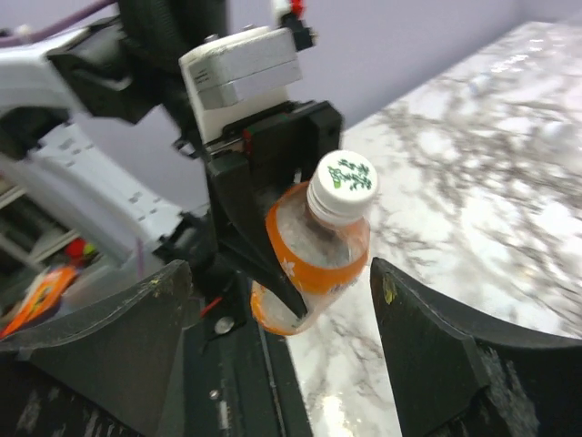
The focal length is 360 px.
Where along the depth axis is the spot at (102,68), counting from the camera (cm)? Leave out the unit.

25.2

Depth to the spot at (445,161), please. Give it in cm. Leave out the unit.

56.7

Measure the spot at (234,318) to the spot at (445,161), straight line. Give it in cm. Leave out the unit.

41.0

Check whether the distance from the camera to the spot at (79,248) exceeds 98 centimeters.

yes

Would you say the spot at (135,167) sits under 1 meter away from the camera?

yes

